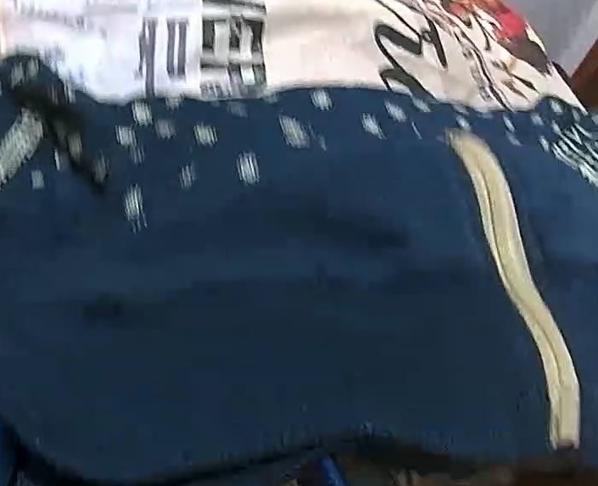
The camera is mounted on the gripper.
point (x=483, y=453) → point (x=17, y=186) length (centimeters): 23.2
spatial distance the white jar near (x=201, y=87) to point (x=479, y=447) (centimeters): not in view
